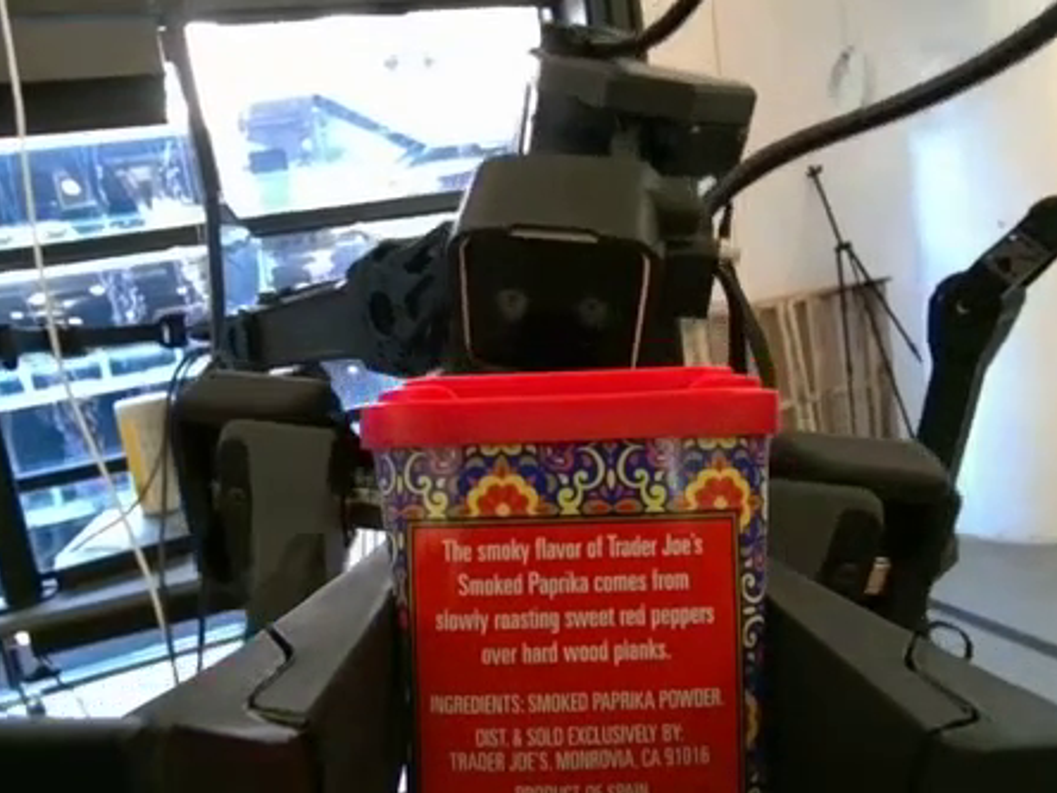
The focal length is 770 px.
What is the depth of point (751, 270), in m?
3.686
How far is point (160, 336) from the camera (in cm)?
117.9
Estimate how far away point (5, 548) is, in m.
1.006
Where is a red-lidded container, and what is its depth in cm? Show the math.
Position in the image: (574, 479)
Endpoints: (401, 612), (760, 612)
Size in pixels = 760 - 401 = 359 px
Physical size ≈ 3.9 cm
Distance = focal length × physical size / size in pixels = 770 × 3.9 / 359 = 8.4 cm
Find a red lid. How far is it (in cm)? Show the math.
Position in the image: (691, 401)
Endpoints: (362, 413), (776, 400)
Size in pixels = √((776 - 362)² + (413 - 400)²) = 414 px
Physical size ≈ 4.4 cm
Distance = focal length × physical size / size in pixels = 770 × 4.4 / 414 = 8.2 cm
